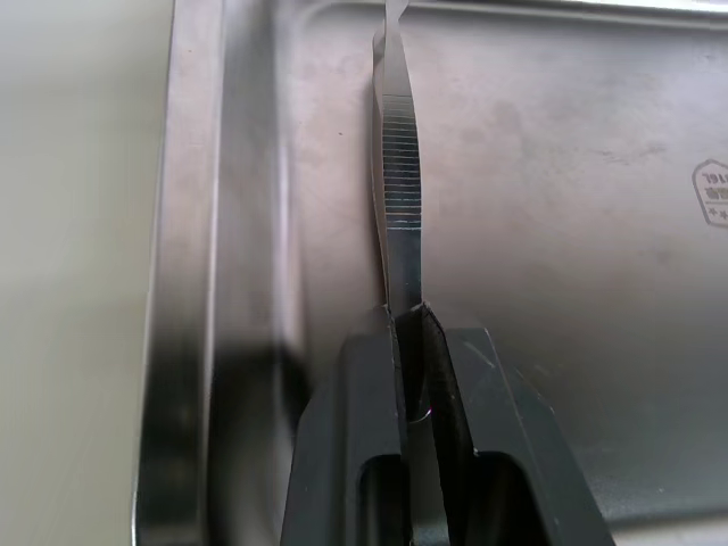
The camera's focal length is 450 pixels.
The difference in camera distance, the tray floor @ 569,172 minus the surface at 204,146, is thirty-six millimetres.
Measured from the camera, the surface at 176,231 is eighty-nine millimetres away.
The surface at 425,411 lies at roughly ninety-five millimetres from the camera.
